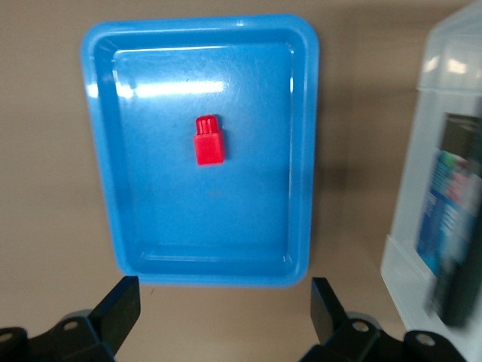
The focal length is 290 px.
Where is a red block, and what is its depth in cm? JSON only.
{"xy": [208, 142], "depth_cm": 32.8}
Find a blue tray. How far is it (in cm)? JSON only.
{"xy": [105, 188], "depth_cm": 36.8}
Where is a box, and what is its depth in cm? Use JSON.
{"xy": [453, 113], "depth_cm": 27.2}
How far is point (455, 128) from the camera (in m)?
0.248
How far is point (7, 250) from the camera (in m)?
0.432
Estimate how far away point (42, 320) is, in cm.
46.7
